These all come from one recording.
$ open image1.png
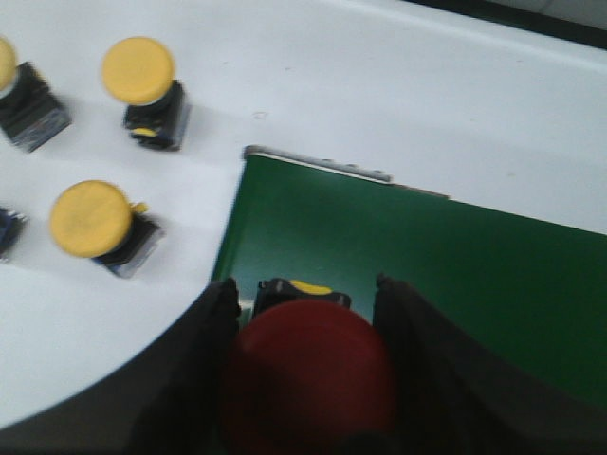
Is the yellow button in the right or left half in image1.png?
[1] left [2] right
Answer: 1
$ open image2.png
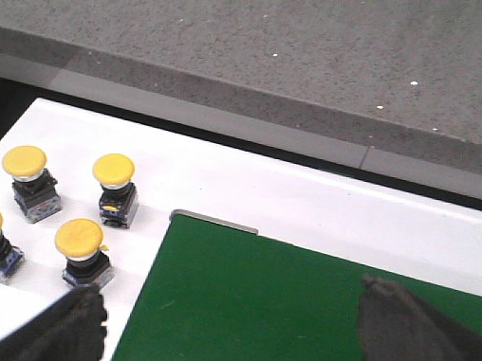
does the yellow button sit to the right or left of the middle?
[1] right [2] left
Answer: 2
